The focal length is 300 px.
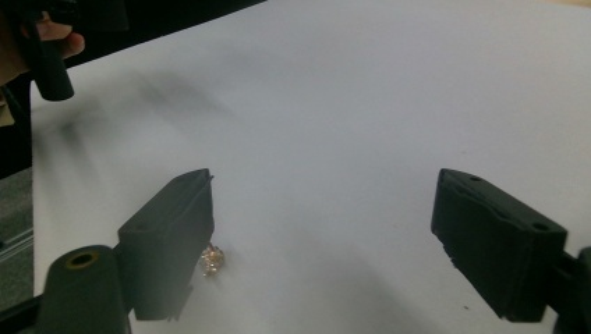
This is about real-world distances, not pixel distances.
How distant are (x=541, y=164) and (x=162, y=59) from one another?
0.374 metres

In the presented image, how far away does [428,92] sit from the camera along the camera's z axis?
233 mm

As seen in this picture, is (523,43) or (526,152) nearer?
(526,152)

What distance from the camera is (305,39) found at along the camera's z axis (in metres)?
0.337

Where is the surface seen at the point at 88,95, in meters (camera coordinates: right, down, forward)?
(-0.220, -0.076, 0.320)

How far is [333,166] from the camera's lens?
19.2 cm

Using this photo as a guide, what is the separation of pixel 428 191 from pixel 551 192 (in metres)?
0.059

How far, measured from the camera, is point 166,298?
6.7cm

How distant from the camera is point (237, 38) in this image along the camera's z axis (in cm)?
36.8

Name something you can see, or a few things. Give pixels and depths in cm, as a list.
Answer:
- white table sheet (361, 105): 23.4 cm
- small glittering gold-coloured trinket (211, 259): 15.6 cm

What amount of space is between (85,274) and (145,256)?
11mm

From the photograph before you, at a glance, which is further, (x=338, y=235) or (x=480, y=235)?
(x=338, y=235)

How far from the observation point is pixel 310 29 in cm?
35.4

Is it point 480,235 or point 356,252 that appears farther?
point 356,252

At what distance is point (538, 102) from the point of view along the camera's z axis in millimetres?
206

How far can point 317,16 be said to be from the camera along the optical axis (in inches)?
15.08

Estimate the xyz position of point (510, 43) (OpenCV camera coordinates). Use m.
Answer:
(0.191, -0.109, 0.266)

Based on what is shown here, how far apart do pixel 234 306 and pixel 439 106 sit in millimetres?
189
